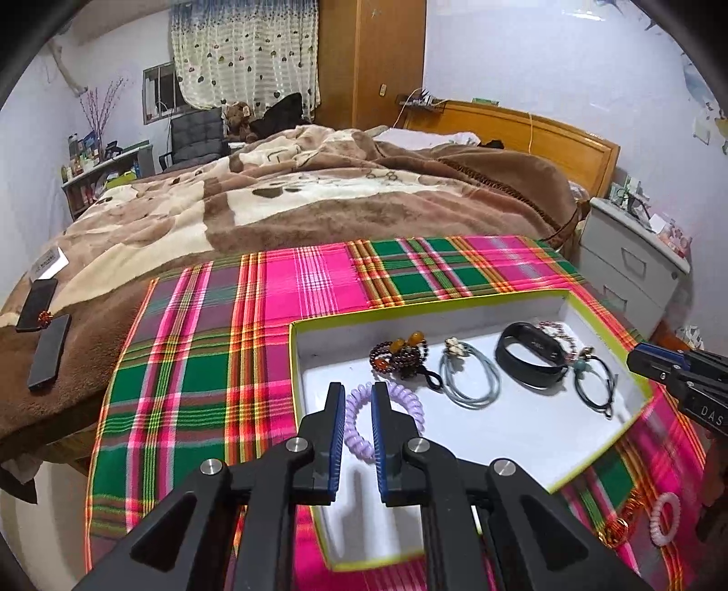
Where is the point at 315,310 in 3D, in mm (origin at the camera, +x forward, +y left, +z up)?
(244, 40, 7)

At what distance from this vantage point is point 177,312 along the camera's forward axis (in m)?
0.230

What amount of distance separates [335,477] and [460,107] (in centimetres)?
188.0

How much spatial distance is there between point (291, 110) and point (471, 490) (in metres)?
2.593

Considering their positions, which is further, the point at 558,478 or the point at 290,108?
the point at 290,108

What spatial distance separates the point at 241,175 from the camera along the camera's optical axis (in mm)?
762

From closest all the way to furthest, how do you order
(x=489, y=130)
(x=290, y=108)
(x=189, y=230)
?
(x=189, y=230), (x=489, y=130), (x=290, y=108)

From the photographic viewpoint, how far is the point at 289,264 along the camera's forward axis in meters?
0.299

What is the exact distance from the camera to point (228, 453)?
141mm

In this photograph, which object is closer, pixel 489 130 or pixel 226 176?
pixel 226 176

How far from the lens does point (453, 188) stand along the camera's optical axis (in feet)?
2.581

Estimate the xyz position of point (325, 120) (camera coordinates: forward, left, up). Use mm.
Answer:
(1881, 292, 1633)

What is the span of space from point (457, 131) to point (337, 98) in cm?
94.9

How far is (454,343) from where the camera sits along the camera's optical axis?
0.196 m

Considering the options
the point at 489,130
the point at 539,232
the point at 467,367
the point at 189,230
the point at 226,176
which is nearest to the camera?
the point at 467,367

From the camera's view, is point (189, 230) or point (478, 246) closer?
point (478, 246)

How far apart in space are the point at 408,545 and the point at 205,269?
0.325 m

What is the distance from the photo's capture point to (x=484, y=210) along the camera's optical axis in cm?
64.2

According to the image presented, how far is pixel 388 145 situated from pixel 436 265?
119.8cm

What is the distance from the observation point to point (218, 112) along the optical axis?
1.553 metres

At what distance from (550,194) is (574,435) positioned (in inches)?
31.74

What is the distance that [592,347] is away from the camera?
0.192m

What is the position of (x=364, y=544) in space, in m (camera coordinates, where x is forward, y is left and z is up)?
(0.107, -0.002, -0.115)
